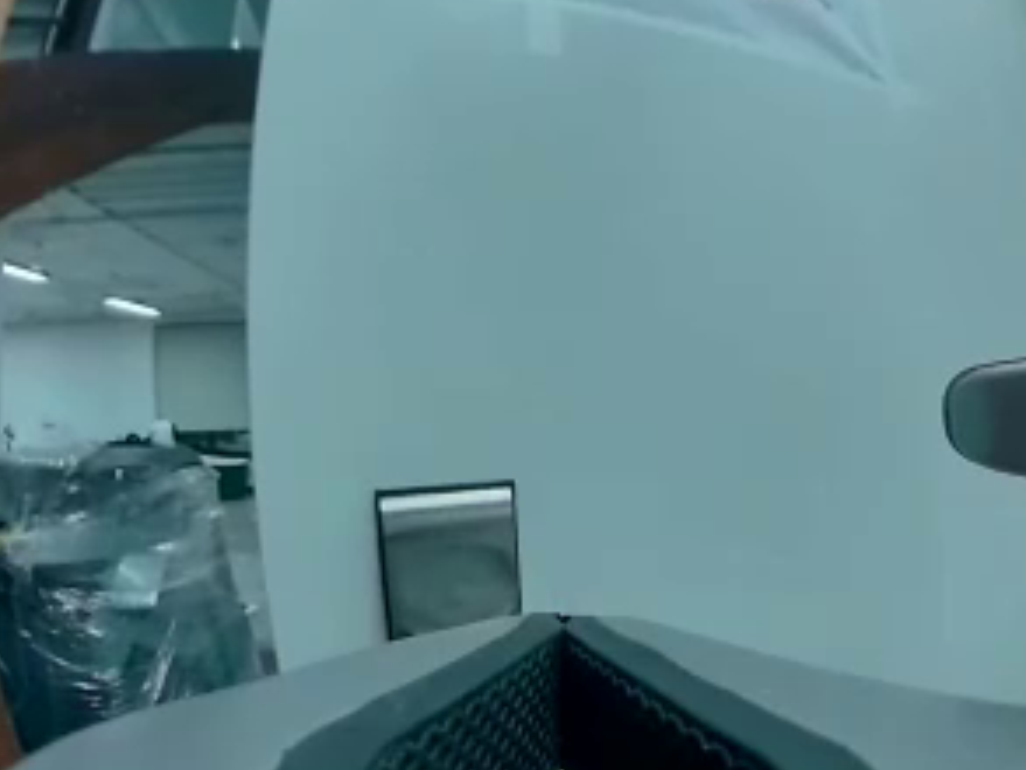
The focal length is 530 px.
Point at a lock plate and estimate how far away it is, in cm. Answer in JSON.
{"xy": [453, 558], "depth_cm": 24.5}
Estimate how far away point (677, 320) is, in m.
0.292
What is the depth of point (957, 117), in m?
0.388
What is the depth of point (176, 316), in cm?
297.0
